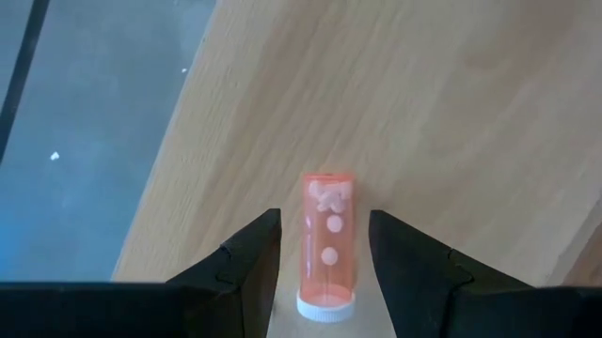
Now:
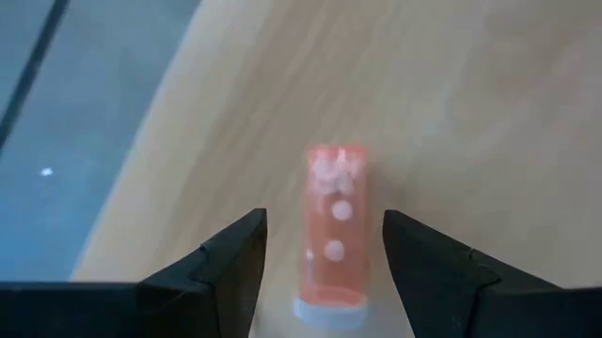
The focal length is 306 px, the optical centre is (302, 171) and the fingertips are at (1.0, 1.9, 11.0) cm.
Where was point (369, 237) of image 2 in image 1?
[357, 242]
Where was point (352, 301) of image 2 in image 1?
[344, 300]
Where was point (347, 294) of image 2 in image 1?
[340, 293]
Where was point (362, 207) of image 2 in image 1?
[351, 219]
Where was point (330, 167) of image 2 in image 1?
[323, 190]
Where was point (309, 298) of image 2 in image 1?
[309, 297]
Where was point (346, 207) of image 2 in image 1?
[338, 221]
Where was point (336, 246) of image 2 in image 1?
[330, 252]
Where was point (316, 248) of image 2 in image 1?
[314, 254]
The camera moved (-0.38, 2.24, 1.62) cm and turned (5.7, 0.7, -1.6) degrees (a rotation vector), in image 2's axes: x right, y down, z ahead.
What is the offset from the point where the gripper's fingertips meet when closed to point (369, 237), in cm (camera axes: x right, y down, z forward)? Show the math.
Match in image 1: (357, 242)
Lens distortion: small
Corrected for the turn = (357, 242) rotated by (-5.7, -0.7, 1.6) degrees = (352, 276)
Parallax in y = 276 - 237 = 39 px
Pixels from centre = 276 - 171 = 105 px
Depth = (focal length · move down - pixels from centre · move ahead) / parallax = (306 · 2.24 - 105 · 1.62) / 39 = (685.44 - 170.1) / 39 = 515.34 / 39 = 13.2 cm
Right of the camera = (x - centre x) · depth / focal length = (369 - 302) · 13.2 / 306 = 2.9 cm
Down from the camera = (y - centre y) · depth / focal length = (237 - 171) · 13.2 / 306 = 2.8 cm
From the fingertips = (right, down, depth) - fingertips = (2.9, 2.8, 13.2) - (1.0, 1.9, 11.0) = (1.9, 0.9, 2.2) cm
Would the fingertips close on that exact spot? no
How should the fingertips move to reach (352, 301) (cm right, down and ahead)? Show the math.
Match in image 1: (344, 300)
Lens distortion: small
Corrected for the turn = (344, 300) rotated by (-5.7, -0.7, 1.6) degrees = (338, 338)
Parallax in y = 338 - 301 = 37 px
Pixels from centre = 338 - 171 = 167 px
Depth = (focal length · move down - pixels from centre · move ahead) / parallax = (306 · 2.24 - 167 · 1.62) / 37 = (685.44 - 270.54) / 37 = 414.9 / 37 = 11.2 cm
Right of the camera = (x - centre x) · depth / focal length = (352 - 302) · 11.2 / 306 = 1.8 cm
Down from the camera = (y - centre y) · depth / focal length = (301 - 171) · 11.2 / 306 = 4.8 cm
From the fingertips = (right, down, depth) - fingertips = (1.8, 4.8, 11.2) - (1.0, 1.9, 11.0) = (0.8, 2.9, 0.2) cm
Would the fingertips close on that exact spot? no
